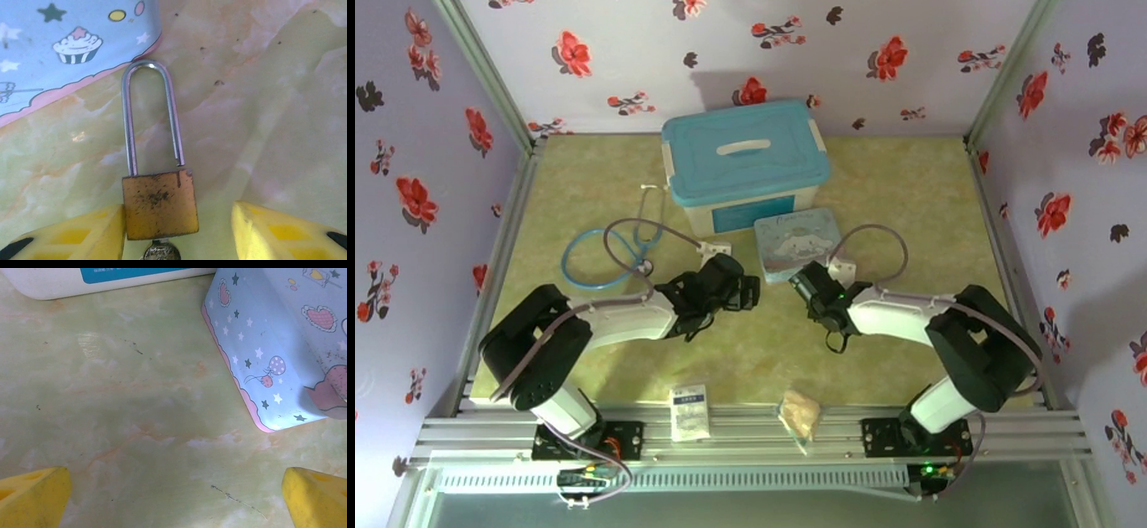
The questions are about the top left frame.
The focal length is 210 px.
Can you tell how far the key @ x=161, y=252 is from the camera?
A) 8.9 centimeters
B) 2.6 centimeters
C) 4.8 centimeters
A

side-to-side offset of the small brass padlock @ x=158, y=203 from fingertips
left 0.8 centimeters

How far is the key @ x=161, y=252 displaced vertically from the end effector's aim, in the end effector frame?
down 1.2 centimeters

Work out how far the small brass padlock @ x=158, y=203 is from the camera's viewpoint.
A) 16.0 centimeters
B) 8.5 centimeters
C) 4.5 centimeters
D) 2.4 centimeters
B

